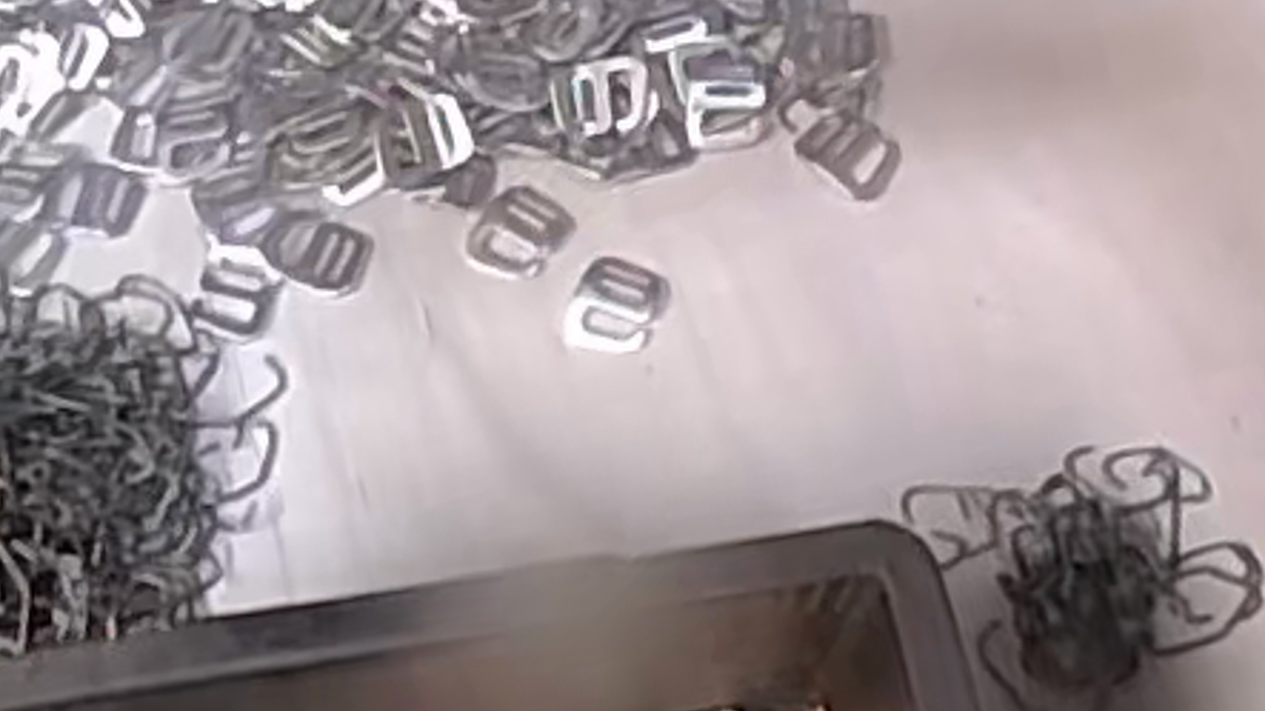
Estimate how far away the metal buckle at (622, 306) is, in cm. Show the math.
Endpoints: (565, 308), (667, 308)
True size ≈ 3.4 cm
Size in the image = 667 − 565 = 102 px
Focal length ≈ 1630 px
Depth = focal length × true size / size in the image = 1630 × 3.4 / 102 = 54.3 cm
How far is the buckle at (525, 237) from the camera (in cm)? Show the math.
Endpoints: (542, 193), (493, 274)
True size ≈ 3.2 cm
Size in the image = √((542 − 493)² + (274 − 193)²) = 95 px
Depth = focal length × true size / size in the image = 1630 × 3.2 / 95 = 54.9 cm
